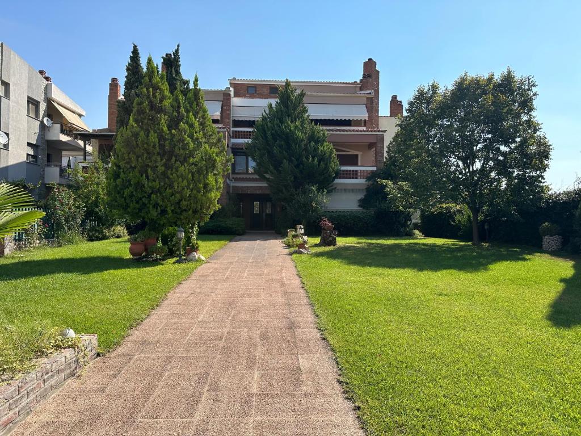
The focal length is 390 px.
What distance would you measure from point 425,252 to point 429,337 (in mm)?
10627

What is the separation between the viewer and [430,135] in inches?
693

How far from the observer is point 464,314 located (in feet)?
20.8

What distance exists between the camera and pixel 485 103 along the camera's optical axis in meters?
16.0

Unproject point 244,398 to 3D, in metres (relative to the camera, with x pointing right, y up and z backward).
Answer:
(-0.43, -1.69, -3.62)

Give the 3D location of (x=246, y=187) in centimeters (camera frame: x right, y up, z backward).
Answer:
(-316, 222, -2780)

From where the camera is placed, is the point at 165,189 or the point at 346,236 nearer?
the point at 165,189

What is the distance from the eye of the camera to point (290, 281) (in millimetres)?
9312

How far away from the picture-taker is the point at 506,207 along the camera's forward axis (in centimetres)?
1672

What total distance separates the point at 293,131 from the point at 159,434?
20.9 metres

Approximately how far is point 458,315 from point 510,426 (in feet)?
10.7

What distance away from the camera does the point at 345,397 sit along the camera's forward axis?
364 cm

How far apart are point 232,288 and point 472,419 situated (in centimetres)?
602

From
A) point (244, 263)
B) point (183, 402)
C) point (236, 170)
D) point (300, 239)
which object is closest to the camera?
point (183, 402)

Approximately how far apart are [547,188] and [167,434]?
18.2 meters

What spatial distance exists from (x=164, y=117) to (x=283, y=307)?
8005 mm

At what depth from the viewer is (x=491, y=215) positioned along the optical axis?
19812 millimetres

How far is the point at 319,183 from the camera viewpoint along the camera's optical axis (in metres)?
24.0

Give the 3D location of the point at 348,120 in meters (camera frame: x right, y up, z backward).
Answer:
(4.79, 8.09, -32.16)

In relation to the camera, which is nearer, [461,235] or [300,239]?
[300,239]

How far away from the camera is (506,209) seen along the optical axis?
54.8 feet

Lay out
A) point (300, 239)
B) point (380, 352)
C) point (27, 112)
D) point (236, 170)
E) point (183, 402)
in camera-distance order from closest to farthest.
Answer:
point (183, 402)
point (380, 352)
point (300, 239)
point (27, 112)
point (236, 170)
